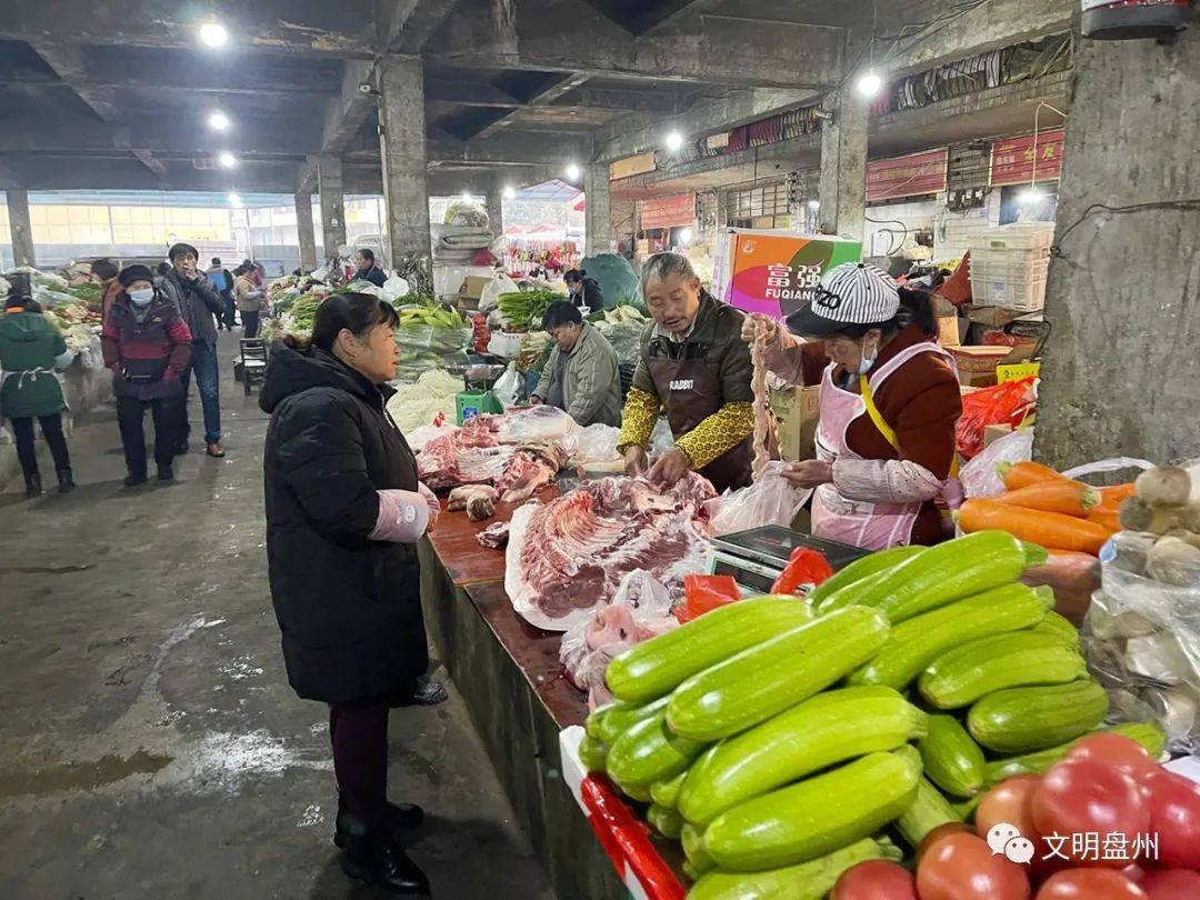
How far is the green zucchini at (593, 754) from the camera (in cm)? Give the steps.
Opposite edges: (588, 735), (588, 772)
True size ≈ 6.4 cm
Size in the image = 772 - 735 = 37 px
Focal length ≈ 830 px
Depth = focal length * true size / size in the image = 830 * 6.4 / 37 = 143.6 cm
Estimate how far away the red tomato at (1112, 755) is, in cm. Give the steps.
Opposite edges: (1076, 743), (1159, 768)
True size ≈ 11.5 cm
Size in the image = sqrt((1159 - 1076)^2 + (768 - 743)^2) = 87 px
Depth = focal length * true size / size in the image = 830 * 11.5 / 87 = 109.7 cm
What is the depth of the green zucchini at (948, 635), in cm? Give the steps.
Opposite edges: (847, 683), (1038, 589)
True size ≈ 34.8 cm
Size in the image = sqrt((1038 - 847)^2 + (683 - 589)^2) = 213 px
Depth = focal length * true size / size in the image = 830 * 34.8 / 213 = 135.6 cm
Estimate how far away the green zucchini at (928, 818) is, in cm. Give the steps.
Opposite edges: (920, 779), (961, 823)
True size ≈ 8.5 cm
Size in the image = sqrt((961 - 920)^2 + (823 - 779)^2) = 60 px
Depth = focal length * true size / size in the image = 830 * 8.5 / 60 = 117.6 cm
